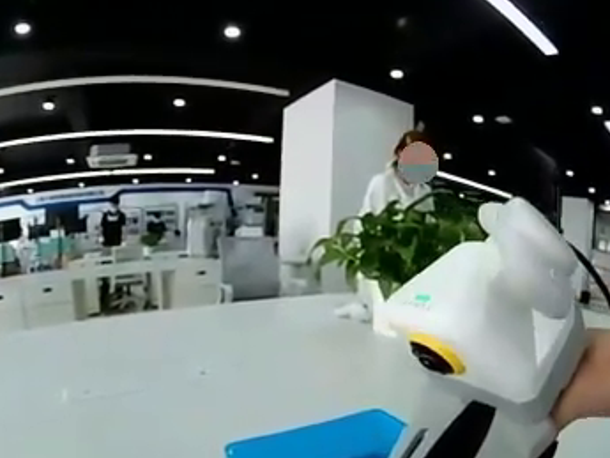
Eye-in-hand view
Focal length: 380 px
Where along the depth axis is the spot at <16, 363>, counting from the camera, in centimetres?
Seen from the camera, the spot at <16, 363> lies at a depth of 57 centimetres.
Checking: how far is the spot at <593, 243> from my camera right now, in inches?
The distance between the lens and the spot at <593, 243> is 181 inches.
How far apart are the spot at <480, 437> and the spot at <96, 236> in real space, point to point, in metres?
The straight-line distance between the spot at <480, 437> and the spot at <96, 236> is 5.29 metres.
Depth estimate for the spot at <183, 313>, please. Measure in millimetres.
The camera is separated from the spot at <183, 313> by 1015 millimetres.
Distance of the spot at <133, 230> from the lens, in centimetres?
The depth of the spot at <133, 230> is 469 centimetres.
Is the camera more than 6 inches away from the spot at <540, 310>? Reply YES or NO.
NO
